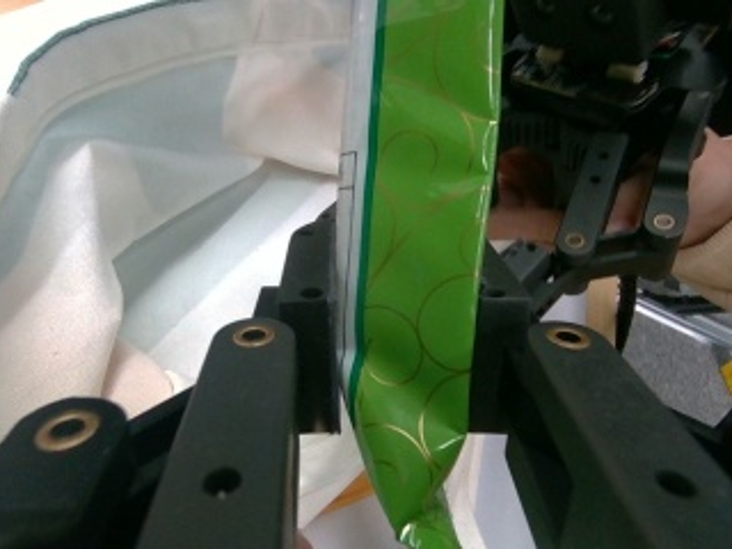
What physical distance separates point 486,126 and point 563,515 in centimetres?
5.7

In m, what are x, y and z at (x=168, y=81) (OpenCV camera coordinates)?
(-0.096, -0.094, 0.237)

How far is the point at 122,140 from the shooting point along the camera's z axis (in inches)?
8.54

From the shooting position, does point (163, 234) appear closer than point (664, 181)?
No

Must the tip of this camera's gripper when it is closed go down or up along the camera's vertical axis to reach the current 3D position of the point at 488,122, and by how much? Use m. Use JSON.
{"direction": "up", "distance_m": 0.019}

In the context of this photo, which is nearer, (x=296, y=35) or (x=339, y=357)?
(x=339, y=357)

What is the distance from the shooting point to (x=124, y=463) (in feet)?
0.19

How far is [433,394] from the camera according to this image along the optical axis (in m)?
0.08

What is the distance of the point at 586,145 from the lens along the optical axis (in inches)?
6.25

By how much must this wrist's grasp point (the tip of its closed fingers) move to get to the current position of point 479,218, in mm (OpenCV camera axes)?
(17, -4, -28)

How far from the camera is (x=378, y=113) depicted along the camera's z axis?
0.266ft

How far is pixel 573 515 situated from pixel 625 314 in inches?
14.29

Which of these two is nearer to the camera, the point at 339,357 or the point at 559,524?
the point at 559,524

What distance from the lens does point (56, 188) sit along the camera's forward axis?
183mm

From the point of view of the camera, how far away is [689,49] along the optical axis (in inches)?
6.29

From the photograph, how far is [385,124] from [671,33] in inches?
5.08

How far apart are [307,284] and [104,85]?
0.558 ft

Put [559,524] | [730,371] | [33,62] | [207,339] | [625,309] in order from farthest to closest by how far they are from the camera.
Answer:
[730,371]
[625,309]
[207,339]
[33,62]
[559,524]

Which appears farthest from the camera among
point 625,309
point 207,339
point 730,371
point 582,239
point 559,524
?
point 730,371

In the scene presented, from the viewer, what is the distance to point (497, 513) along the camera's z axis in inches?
9.43

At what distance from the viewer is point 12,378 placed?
0.15 m

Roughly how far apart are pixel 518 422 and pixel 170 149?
224 mm

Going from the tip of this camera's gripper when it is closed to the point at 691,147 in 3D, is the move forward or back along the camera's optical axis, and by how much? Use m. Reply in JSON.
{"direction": "forward", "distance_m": 0.037}

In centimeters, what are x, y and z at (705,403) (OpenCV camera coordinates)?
(80.3, 30.6, 119.2)

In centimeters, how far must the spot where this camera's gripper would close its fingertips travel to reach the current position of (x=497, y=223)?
12.0

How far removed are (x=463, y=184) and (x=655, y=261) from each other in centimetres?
9.2

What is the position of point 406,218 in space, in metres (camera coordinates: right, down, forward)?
(0.006, -0.009, 0.081)
